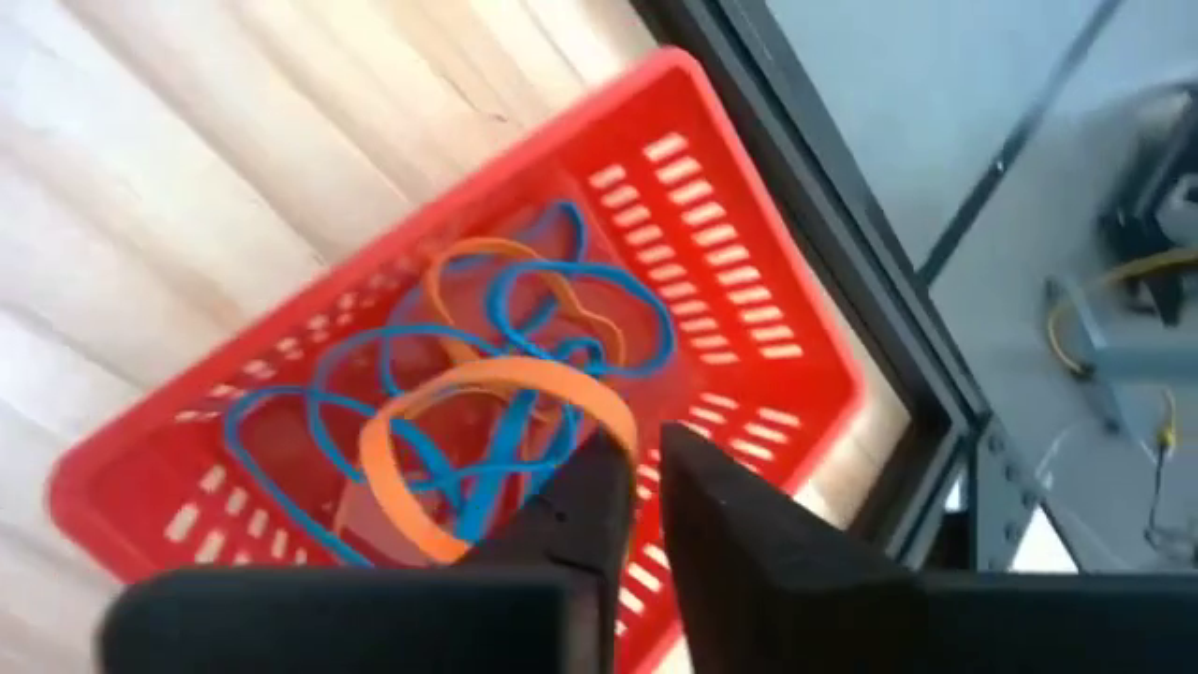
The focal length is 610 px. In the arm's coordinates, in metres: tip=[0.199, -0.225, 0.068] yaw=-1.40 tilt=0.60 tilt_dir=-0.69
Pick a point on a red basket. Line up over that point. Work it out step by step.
Red basket: pixel (730, 246)
Where the gripper would land: (515, 408)
Gap right in the image ≈ 0.054 m
Gap up in the image ≈ 0.047 m
Image right, in the arm's axes = (cos(yaw), sin(yaw)) = (cos(-1.40), sin(-1.40)) = (0.170, -0.985)
Image up, in the arm's axes = (-sin(yaw), cos(yaw)) = (0.985, 0.170)
Move = gap right × image right + gap up × image up = 0.054 × (0.170, -0.985) + 0.047 × (0.985, 0.170) = (0.055, -0.045) m
New position = tip + move = (0.199, -0.225) + (0.055, -0.045) = (0.254, -0.270) m
Length of the move = √(0.055² + (-0.045)²) = 0.071 m
Lined up before the move (within 0.02 m)? 0.071 ≥ 0.02, so no
